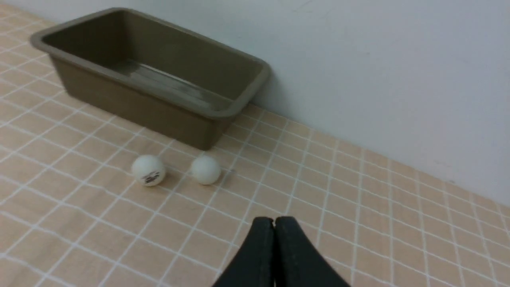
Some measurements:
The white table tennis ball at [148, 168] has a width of 4cm.
